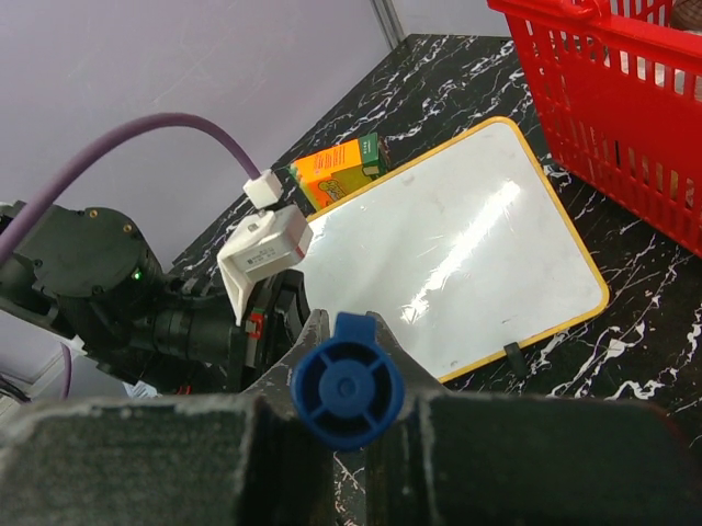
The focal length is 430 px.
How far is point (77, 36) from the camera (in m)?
0.624
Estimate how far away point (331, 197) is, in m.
0.652
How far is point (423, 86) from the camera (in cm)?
78.8
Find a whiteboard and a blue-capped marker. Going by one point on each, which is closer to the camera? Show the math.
Whiteboard: pixel (462, 247), depth ≈ 43.2 cm
Blue-capped marker: pixel (369, 393), depth ≈ 6.3 cm
Depths: 6.3 < 43.2
Closer: blue-capped marker
